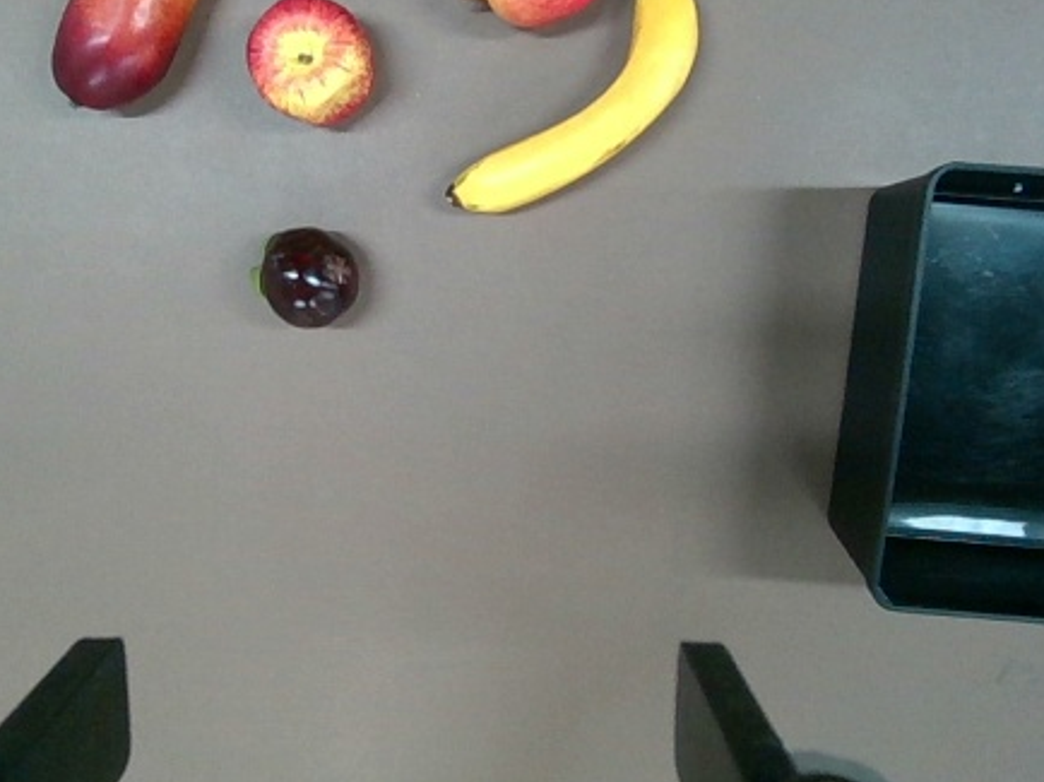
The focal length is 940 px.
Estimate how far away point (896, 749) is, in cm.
62.3
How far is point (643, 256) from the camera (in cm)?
58.8
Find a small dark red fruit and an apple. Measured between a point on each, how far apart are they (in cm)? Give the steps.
Small dark red fruit: pixel (304, 277), depth ≈ 54.9 cm
Apple: pixel (311, 49), depth ≈ 51.9 cm
Difference across the image ≈ 12.6 cm
Depth difference = 54.9 − 51.9 = 3.0 cm
Distance = √(difference across the image² + depth difference²) = √(12.6² + 3.0²) = 13.0 cm
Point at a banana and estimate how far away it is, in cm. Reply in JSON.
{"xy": [525, 172], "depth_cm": 55.0}
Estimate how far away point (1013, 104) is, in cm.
56.3
